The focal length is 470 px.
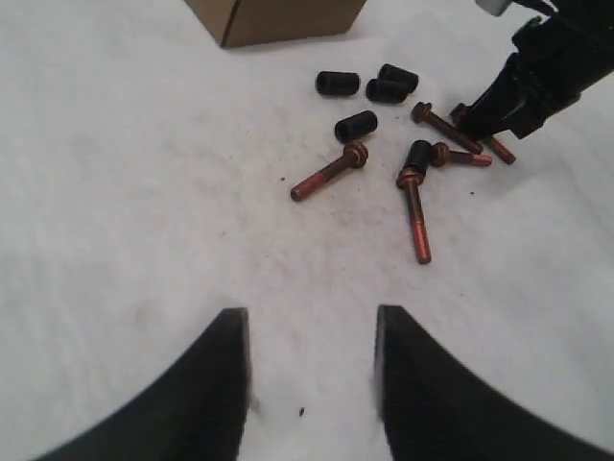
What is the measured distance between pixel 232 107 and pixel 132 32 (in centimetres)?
8.8

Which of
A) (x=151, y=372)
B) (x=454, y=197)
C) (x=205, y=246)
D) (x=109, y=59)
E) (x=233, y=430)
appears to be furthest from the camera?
(x=454, y=197)

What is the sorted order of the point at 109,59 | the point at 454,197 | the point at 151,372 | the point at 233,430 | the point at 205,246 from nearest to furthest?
the point at 233,430 < the point at 151,372 < the point at 205,246 < the point at 109,59 < the point at 454,197

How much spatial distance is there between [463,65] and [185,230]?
0.393 metres

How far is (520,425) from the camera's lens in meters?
0.068

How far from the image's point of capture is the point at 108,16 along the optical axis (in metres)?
0.336

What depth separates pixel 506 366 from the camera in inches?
11.96

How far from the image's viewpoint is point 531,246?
1.268 ft

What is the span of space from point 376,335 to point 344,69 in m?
0.340

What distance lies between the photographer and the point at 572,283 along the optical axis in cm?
38.0

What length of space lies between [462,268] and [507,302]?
0.128ft

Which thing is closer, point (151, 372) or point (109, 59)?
point (151, 372)

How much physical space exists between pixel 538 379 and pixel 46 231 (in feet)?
0.993

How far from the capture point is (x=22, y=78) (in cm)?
27.6

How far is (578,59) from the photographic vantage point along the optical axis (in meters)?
0.341

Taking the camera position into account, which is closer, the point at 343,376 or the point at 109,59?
the point at 343,376

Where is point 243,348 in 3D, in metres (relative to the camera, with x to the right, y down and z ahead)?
(-0.015, 0.031, 0.108)

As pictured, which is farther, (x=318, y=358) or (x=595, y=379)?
(x=595, y=379)

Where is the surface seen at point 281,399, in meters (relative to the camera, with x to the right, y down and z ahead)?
(-0.013, 0.093, 0.234)

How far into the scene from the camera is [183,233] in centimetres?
26.2

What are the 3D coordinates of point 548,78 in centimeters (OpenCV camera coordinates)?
(18.1, -9.9, 35.9)

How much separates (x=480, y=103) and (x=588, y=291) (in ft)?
0.581

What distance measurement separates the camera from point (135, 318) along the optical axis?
0.743ft
